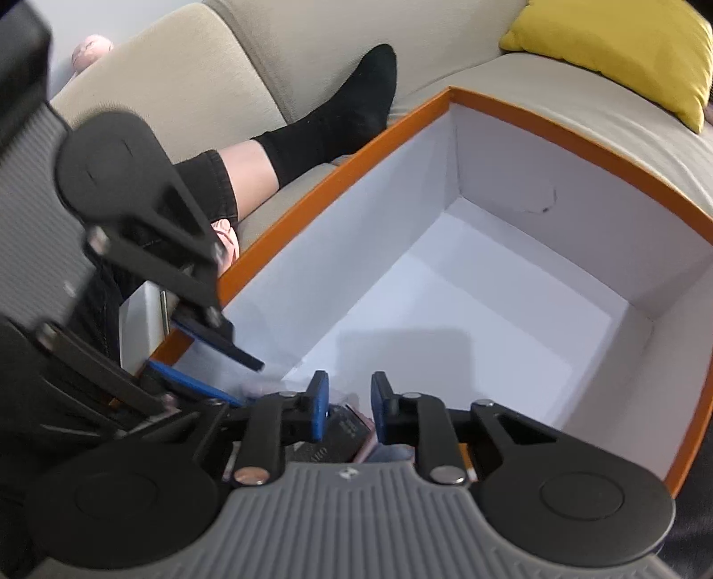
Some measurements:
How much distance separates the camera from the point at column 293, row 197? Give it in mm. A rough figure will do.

370 mm.

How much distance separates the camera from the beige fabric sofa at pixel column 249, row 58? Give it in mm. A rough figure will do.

349 mm.

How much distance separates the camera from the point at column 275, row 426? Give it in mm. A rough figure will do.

76 mm.

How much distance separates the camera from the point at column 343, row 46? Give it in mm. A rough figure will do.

390 mm.

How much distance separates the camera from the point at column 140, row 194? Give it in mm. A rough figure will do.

94 mm.

